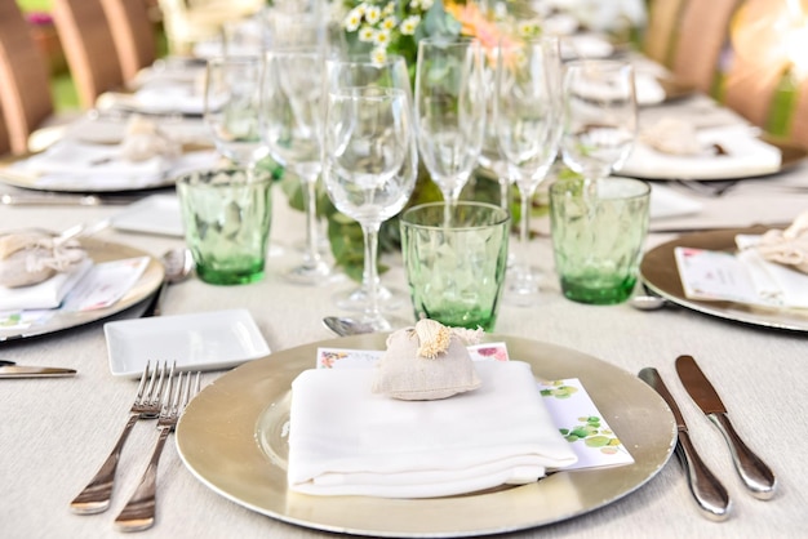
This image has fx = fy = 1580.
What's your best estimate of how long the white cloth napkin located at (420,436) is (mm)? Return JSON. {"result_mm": 164}
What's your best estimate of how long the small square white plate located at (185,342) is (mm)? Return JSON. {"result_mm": 116}
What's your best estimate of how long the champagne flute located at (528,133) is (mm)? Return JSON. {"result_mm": 220}
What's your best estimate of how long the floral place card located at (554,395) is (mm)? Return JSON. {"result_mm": 212}
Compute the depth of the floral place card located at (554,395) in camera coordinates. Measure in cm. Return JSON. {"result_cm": 105.1}
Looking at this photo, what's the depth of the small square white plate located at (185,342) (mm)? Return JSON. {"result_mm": 1184}
